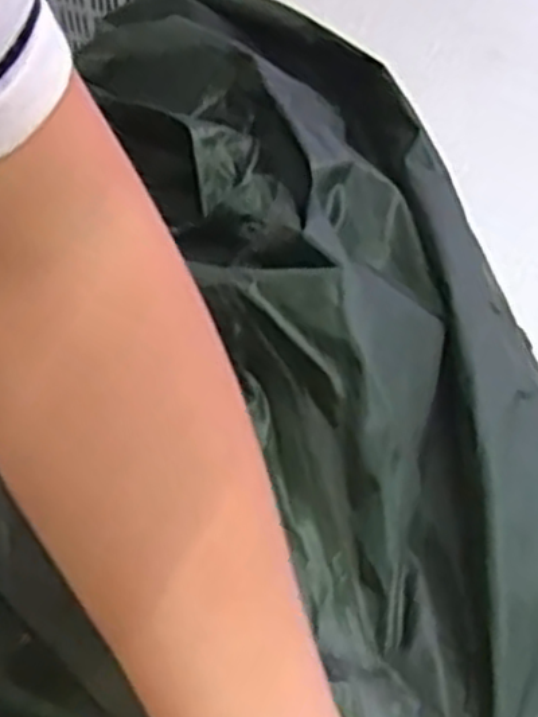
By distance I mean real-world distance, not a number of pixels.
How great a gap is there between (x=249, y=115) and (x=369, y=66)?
0.316ft

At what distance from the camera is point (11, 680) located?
41.0 cm

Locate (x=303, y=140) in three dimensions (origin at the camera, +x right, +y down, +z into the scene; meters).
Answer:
(0.019, -0.118, 0.508)

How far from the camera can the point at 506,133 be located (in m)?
0.703

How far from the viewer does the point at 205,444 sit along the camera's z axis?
0.301 m

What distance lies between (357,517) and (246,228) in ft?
0.530

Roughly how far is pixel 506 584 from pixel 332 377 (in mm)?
118

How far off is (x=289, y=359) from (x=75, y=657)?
0.151 metres

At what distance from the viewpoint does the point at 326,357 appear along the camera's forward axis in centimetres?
44.0

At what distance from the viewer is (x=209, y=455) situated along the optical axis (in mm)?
302

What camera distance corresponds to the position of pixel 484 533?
0.411 m

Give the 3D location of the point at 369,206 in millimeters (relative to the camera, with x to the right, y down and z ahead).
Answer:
(55, -83, 512)

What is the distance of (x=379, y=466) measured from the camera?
0.422m

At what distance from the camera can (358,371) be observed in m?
0.435

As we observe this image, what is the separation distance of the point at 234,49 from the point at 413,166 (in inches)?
5.17

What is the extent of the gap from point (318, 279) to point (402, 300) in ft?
0.165

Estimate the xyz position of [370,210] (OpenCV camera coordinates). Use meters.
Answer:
(0.055, -0.080, 0.510)

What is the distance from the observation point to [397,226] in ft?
1.675
